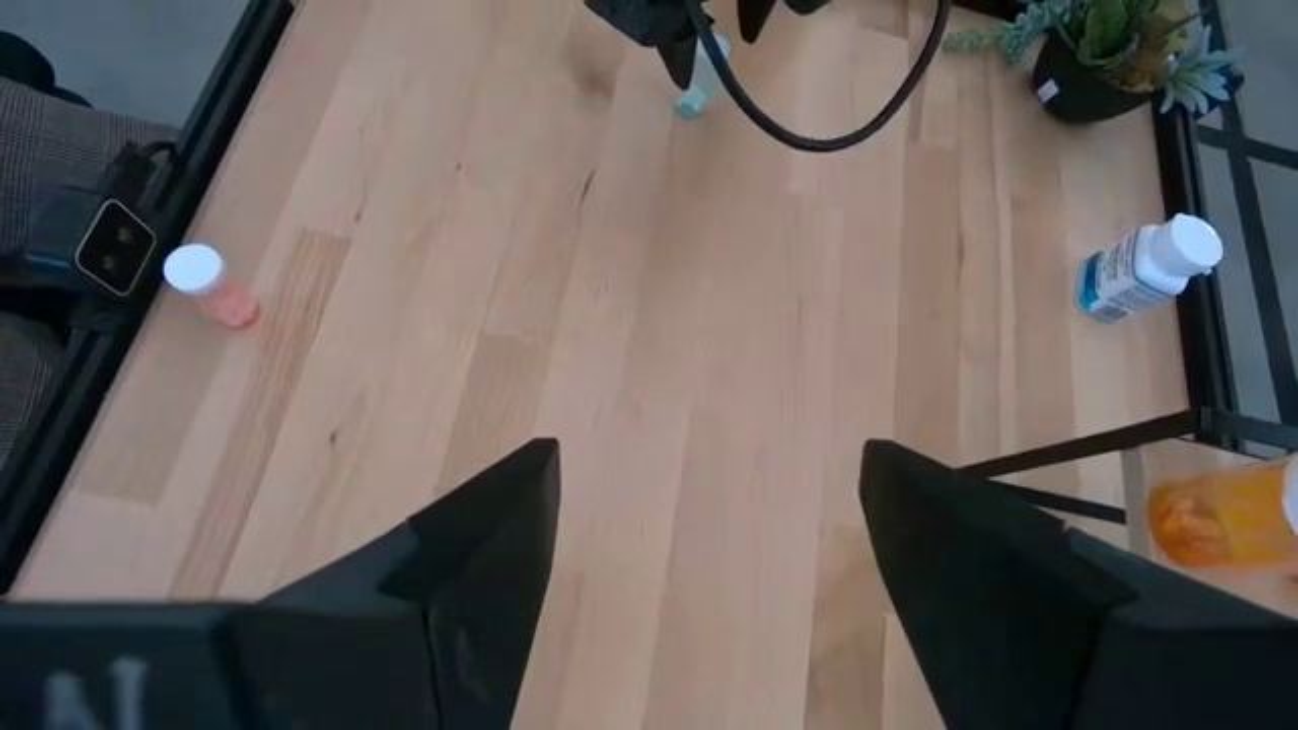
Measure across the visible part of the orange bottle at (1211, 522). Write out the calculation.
Physical size ≈ 5.3 cm
Edges: (1151, 529), (1284, 514)
Size in the image = sqrt((1284 - 1151)^2 + (529 - 514)^2) = 134 px
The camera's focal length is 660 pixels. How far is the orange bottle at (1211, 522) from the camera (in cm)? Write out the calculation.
Distance = focal length * physical size / size in the image = 660 * 5.3 / 134 = 26.1 cm
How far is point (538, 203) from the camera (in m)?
0.454
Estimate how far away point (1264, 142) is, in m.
1.946
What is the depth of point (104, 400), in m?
0.369
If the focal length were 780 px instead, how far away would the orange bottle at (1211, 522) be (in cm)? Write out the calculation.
Distance = focal length * physical size / size in the image = 780 * 5.3 / 134 = 30.9 cm
